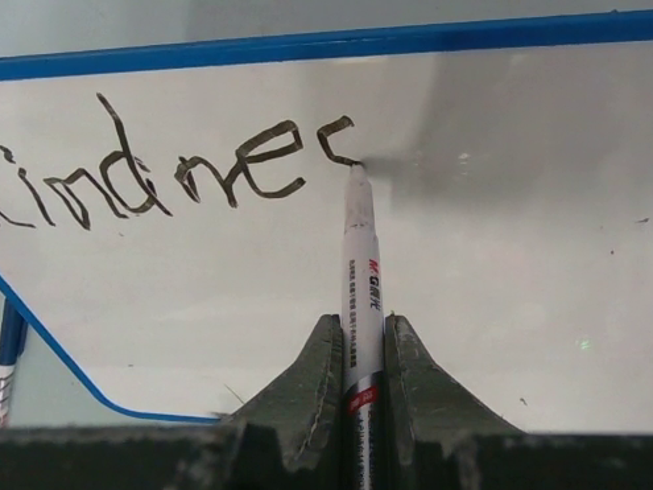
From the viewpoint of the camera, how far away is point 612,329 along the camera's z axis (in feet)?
0.659

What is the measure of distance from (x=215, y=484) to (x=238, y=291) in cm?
20.2

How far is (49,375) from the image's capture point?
0.374 metres

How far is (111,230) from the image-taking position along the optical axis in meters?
0.223

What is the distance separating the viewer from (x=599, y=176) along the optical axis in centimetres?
15.9

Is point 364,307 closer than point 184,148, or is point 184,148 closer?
point 364,307

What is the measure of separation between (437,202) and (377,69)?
0.048m

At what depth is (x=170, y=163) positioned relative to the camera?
0.192 m

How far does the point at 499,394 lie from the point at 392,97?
0.500 ft

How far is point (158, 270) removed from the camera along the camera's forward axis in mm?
234

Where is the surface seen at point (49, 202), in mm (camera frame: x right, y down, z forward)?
(-102, -15, 219)

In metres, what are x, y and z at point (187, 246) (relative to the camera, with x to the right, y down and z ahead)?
(-0.052, 0.001, 0.220)

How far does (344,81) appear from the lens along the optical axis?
157 millimetres

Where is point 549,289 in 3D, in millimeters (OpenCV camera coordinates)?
(79, 16, 195)

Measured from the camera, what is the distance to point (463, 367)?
23.9 cm

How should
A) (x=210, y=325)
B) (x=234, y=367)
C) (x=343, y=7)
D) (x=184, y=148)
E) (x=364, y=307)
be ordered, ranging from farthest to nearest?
1. (x=343, y=7)
2. (x=234, y=367)
3. (x=210, y=325)
4. (x=184, y=148)
5. (x=364, y=307)

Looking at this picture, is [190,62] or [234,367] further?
[234,367]

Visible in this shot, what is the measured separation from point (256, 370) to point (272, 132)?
0.452 ft

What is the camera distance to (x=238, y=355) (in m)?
0.268

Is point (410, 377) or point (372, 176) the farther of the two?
point (372, 176)

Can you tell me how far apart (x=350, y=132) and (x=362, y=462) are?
10.2 centimetres

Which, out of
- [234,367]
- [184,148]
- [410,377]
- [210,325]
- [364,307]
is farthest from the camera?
[234,367]

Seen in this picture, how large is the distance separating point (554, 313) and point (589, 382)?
0.154ft
